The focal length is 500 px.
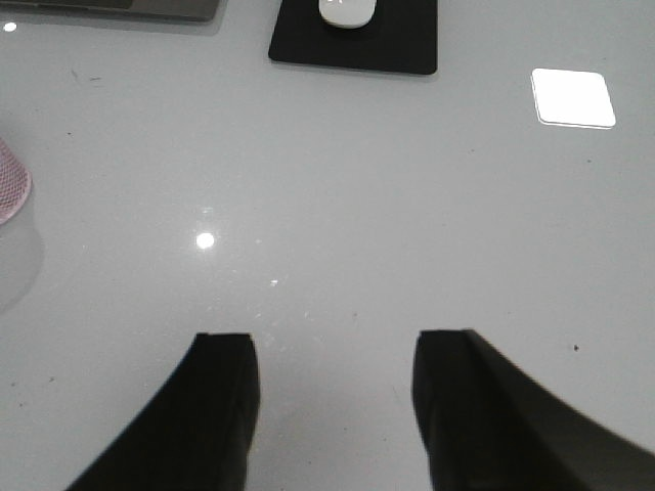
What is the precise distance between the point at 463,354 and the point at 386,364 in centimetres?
23.7

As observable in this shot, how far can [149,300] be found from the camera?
354 millimetres

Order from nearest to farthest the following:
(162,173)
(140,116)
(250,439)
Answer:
(250,439) < (162,173) < (140,116)

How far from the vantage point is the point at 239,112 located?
0.453 metres

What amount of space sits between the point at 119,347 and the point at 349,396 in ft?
0.508

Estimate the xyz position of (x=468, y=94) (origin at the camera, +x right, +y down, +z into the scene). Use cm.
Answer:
(13.4, -12.9, 47.0)

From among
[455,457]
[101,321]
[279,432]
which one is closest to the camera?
[455,457]

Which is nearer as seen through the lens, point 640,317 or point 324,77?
point 640,317

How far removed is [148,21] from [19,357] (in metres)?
0.349

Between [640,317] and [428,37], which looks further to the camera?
[428,37]

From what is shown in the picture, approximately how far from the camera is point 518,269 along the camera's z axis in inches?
14.67

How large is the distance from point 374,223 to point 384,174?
0.050 metres

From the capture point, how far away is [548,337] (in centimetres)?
34.5

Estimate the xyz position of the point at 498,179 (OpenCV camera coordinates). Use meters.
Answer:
(0.144, -0.045, 0.417)

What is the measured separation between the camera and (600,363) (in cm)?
33.6

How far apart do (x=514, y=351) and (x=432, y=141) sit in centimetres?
19.0

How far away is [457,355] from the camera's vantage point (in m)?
0.104

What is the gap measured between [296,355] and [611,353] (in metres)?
0.211

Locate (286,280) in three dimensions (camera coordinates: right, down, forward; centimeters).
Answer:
(-2.8, 3.4, 36.3)

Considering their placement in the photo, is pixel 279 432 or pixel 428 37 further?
pixel 428 37

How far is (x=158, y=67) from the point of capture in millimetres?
481

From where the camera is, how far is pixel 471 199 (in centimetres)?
40.5

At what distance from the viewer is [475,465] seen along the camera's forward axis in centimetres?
7.7
